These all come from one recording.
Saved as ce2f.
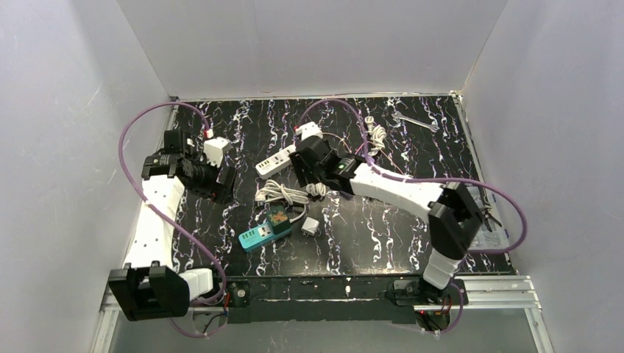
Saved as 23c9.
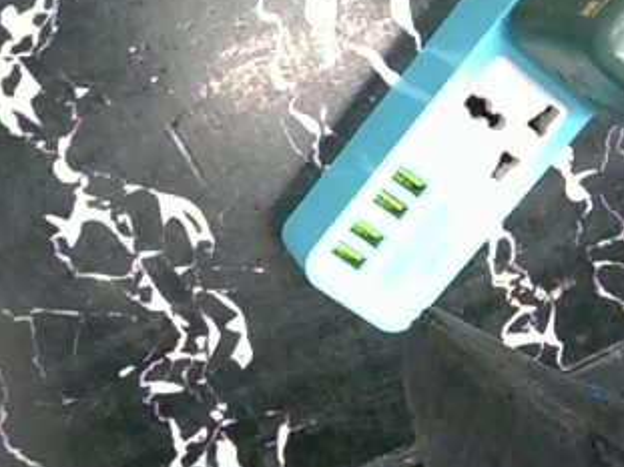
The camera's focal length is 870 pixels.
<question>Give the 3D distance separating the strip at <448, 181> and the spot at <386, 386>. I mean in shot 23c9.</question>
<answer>10.1 cm</answer>
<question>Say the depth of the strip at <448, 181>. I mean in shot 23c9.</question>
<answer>29.6 cm</answer>
